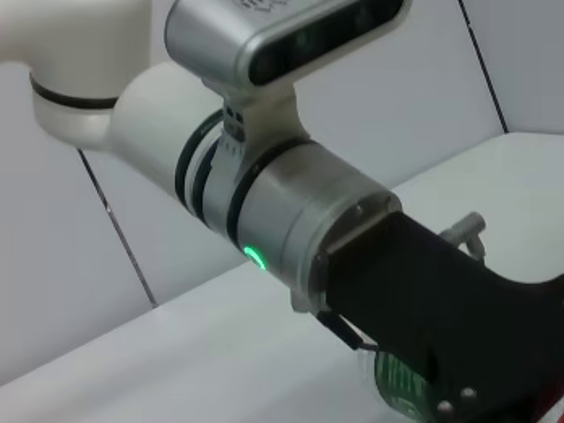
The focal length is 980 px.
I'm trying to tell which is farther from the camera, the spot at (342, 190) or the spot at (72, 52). the spot at (72, 52)
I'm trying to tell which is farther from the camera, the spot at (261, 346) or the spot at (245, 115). the spot at (261, 346)
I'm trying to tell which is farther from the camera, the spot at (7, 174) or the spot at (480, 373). the spot at (7, 174)
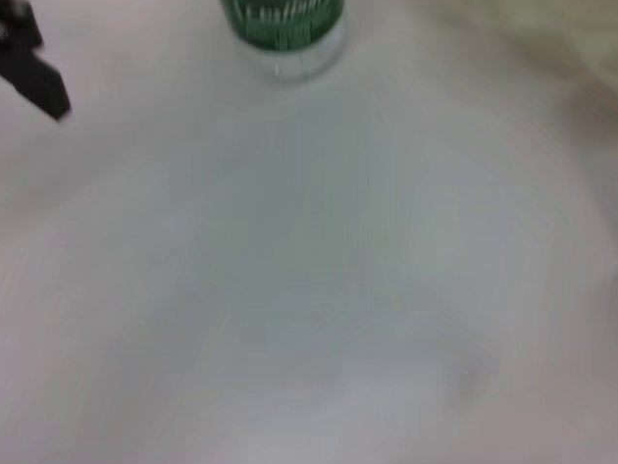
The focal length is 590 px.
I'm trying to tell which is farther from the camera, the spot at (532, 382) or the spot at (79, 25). the spot at (79, 25)
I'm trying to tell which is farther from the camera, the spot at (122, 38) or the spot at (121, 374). the spot at (122, 38)
